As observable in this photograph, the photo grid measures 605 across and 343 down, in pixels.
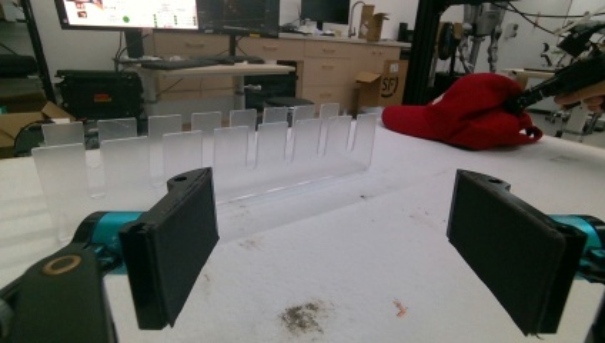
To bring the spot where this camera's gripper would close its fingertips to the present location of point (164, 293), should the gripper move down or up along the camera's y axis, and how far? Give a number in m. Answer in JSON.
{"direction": "down", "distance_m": 0.019}

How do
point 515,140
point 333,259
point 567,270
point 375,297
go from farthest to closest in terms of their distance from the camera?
point 515,140 → point 333,259 → point 375,297 → point 567,270

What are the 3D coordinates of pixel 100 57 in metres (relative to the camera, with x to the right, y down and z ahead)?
(-1.726, -0.970, 2.624)

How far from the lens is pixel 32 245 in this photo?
0.683 feet

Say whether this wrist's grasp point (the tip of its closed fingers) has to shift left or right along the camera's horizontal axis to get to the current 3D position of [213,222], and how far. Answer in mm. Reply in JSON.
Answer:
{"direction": "left", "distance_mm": 38}

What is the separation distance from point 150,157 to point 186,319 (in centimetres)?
12.0

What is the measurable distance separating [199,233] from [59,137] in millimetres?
224

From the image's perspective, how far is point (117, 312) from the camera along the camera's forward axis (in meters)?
0.162

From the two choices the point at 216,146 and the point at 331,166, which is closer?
the point at 216,146

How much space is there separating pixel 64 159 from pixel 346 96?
129.23 inches

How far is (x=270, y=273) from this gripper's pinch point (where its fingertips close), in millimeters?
104

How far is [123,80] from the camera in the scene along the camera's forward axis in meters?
2.388

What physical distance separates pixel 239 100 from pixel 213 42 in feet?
2.331

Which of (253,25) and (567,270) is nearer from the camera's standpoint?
(567,270)

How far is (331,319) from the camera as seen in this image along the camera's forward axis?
16.6cm

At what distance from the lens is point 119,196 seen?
0.732 feet

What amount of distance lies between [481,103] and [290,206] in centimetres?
36.3

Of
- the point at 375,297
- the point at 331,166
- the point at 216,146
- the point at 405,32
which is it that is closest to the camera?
the point at 375,297

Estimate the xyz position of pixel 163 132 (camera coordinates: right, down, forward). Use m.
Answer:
(-0.126, -0.036, 0.280)

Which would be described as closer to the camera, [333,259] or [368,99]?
[333,259]

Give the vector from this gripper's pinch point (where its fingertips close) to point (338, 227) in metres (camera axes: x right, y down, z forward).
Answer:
(0.019, 0.038, 0.135)

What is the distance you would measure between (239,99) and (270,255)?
1990 mm

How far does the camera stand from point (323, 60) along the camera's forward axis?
3017 mm

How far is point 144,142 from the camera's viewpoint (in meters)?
0.220

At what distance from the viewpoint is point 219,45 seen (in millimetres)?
2469

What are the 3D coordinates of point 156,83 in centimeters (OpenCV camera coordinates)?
(-84.9, -51.0, 178.8)

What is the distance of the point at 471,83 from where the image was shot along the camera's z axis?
48.6cm
